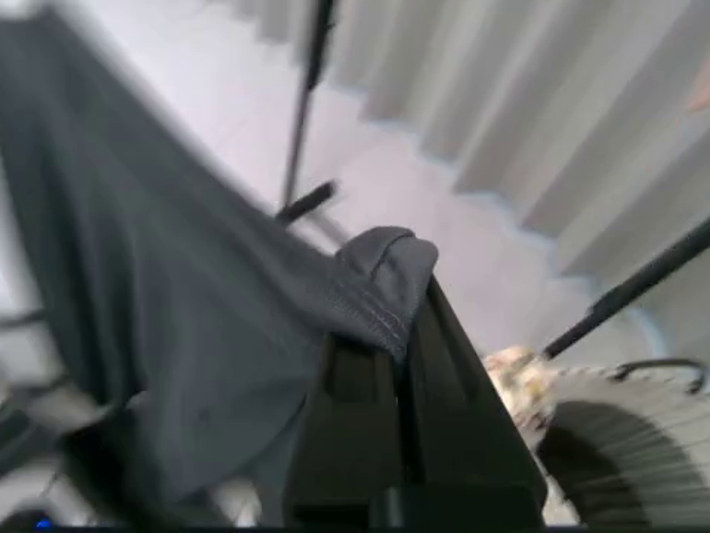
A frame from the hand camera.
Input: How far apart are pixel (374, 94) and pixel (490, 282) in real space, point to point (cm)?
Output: 73.4cm
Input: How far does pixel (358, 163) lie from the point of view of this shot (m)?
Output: 1.561m
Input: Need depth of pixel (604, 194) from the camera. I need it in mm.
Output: 1317mm
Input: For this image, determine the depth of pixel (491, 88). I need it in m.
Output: 1.384m
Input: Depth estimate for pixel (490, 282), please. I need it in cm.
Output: 141.8cm
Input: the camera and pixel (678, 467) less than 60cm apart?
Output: no
